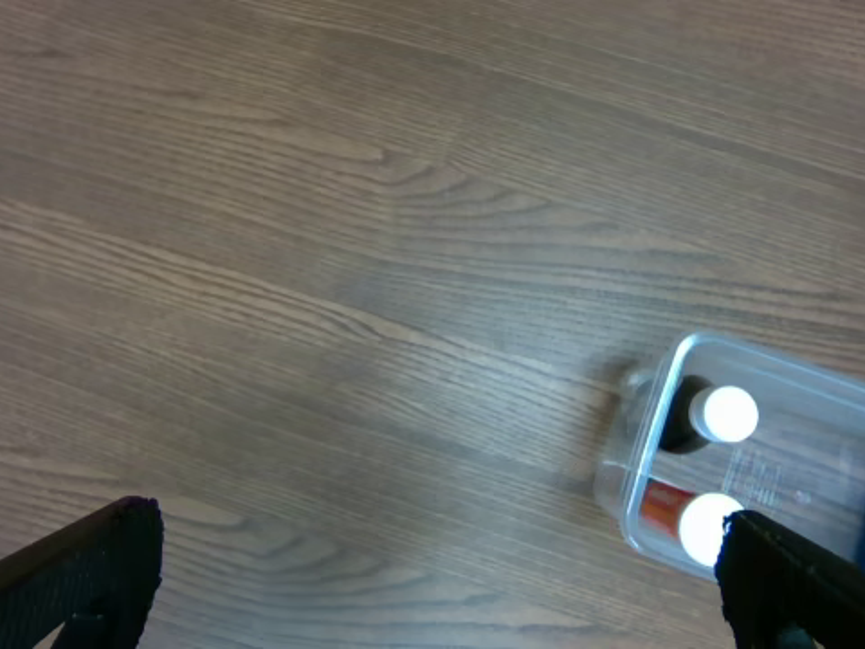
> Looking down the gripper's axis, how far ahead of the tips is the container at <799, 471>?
About 266 mm, forward only.
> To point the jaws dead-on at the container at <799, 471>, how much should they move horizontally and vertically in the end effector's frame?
Shift 264 mm right and 212 mm down.
